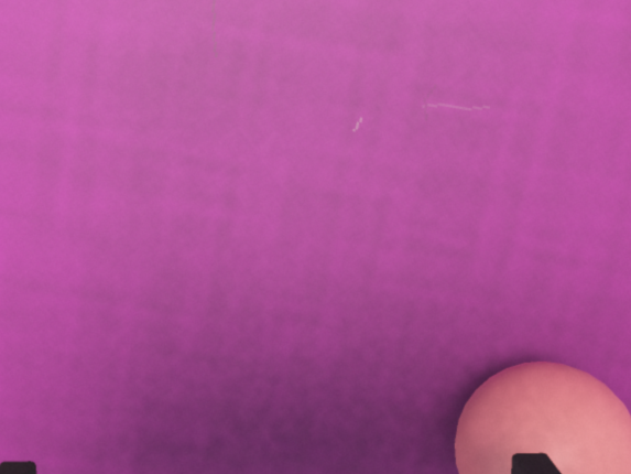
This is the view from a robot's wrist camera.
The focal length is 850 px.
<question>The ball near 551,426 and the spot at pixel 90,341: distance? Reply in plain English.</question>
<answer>Best guess: 116 millimetres.</answer>
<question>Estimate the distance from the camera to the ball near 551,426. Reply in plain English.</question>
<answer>Estimated at 189 millimetres.</answer>
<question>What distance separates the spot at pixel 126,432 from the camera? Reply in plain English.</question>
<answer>About 226 millimetres from the camera.</answer>
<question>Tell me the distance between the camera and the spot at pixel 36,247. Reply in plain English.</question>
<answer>It's roughly 215 millimetres from the lens.</answer>
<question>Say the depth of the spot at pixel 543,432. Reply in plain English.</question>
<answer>The spot at pixel 543,432 sits about 188 millimetres away.</answer>
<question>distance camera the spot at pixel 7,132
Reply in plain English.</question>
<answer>The spot at pixel 7,132 sits about 209 millimetres away.</answer>
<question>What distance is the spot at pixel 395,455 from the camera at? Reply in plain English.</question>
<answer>Roughly 229 millimetres.</answer>
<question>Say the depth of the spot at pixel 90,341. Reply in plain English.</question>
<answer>Depth: 221 millimetres.</answer>
